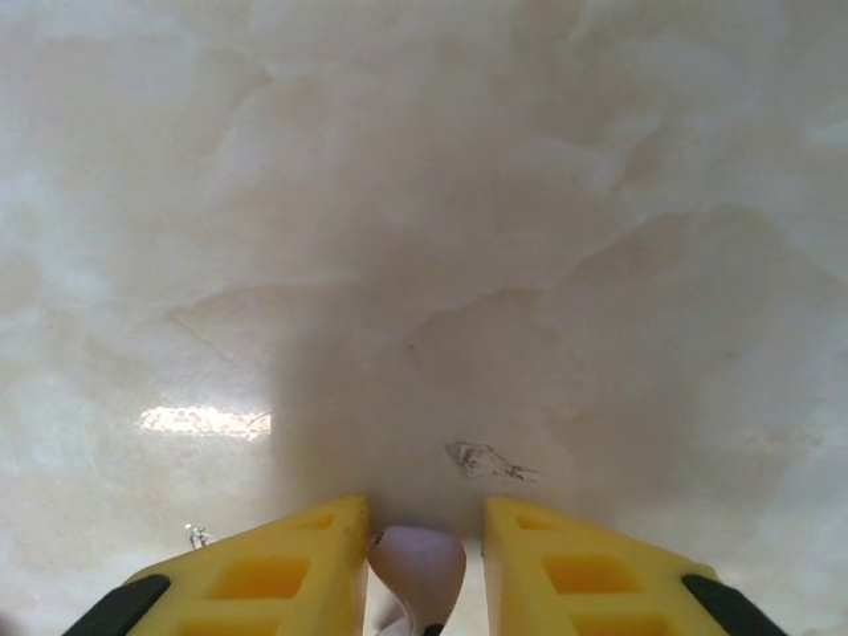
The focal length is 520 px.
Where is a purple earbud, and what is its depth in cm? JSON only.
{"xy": [418, 571], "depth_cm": 8.4}
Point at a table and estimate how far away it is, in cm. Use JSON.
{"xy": [530, 199], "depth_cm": 7.4}
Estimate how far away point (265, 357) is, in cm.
8.3
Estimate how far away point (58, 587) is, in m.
0.099
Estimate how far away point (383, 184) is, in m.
0.074
